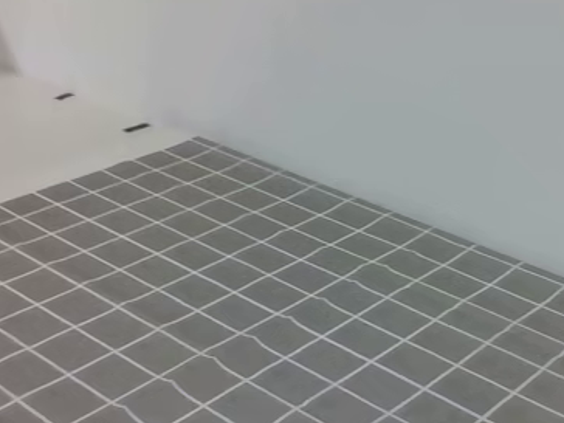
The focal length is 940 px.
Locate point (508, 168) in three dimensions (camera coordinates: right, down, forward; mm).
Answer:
(192, -37, 793)

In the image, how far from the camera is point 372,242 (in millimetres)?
832

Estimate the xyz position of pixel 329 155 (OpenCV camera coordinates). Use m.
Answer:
(0.047, -0.055, 0.939)

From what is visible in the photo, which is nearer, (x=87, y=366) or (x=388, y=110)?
(x=87, y=366)

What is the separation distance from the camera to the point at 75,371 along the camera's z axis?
0.650m

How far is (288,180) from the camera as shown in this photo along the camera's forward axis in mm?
960

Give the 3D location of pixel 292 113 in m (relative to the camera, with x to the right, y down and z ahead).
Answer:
(0.010, -0.097, 0.957)

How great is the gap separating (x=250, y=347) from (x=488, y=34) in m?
0.318

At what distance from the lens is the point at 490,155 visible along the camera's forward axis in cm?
80.2

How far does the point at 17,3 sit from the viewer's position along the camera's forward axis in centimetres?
124.8

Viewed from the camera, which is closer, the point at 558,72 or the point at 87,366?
the point at 87,366

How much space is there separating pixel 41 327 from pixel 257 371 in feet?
0.556

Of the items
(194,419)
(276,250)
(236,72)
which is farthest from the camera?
(236,72)

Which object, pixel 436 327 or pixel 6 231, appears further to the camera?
pixel 6 231

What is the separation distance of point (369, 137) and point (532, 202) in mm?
178

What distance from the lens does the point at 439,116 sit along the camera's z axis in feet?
2.712

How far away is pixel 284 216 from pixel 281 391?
279 millimetres

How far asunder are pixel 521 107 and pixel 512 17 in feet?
0.232

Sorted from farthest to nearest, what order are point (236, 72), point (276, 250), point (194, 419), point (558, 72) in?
1. point (236, 72)
2. point (276, 250)
3. point (558, 72)
4. point (194, 419)

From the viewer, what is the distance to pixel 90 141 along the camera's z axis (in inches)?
42.32

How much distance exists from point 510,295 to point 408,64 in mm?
224

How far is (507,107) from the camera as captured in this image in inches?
30.50

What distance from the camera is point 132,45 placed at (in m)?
1.109
